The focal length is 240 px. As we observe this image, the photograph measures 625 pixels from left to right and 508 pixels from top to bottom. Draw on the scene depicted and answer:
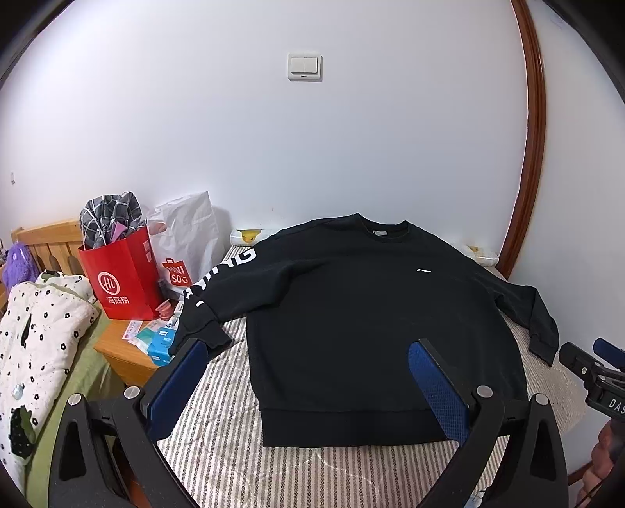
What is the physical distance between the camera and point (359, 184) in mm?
640

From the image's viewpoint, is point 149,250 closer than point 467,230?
Yes

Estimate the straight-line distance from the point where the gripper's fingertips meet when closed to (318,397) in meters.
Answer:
0.22

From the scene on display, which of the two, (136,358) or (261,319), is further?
(136,358)

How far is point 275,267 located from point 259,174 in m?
0.29

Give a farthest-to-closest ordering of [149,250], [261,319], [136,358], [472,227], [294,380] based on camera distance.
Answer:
[472,227] > [149,250] > [136,358] > [261,319] > [294,380]

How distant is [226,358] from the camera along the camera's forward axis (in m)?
0.36

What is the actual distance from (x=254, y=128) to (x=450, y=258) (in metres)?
0.69

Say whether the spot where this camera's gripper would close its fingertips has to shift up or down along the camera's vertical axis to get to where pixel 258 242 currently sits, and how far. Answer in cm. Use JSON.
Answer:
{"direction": "up", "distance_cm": 11.7}

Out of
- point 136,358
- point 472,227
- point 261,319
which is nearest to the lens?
point 261,319

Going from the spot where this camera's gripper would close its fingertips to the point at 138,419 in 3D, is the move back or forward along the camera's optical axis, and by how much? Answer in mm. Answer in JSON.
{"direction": "back", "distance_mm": 80}

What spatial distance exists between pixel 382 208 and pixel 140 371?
2.796ft

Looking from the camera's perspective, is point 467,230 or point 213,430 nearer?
point 213,430

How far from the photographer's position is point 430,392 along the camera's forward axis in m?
0.08

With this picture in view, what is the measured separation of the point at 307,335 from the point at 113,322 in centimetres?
68.0

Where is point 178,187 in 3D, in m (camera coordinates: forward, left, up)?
(0.641, 0.406, 0.262)

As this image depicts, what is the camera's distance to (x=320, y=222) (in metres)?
0.67

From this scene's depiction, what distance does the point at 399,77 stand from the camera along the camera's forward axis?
0.47 metres

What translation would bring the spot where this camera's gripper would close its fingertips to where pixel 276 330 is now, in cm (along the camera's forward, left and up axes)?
(27.8, 5.5, -6.8)

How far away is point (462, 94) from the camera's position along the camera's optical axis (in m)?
0.46

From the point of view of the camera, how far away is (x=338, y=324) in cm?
42.5

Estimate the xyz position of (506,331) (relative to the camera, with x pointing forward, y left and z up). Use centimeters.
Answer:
(37.9, -43.4, -13.2)

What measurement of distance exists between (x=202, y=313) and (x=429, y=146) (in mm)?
725

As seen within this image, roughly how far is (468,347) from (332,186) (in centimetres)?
53.0

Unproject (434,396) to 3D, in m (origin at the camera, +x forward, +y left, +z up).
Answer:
(0.080, -0.052, -0.052)

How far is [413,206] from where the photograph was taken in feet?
2.18

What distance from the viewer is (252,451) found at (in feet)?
0.77
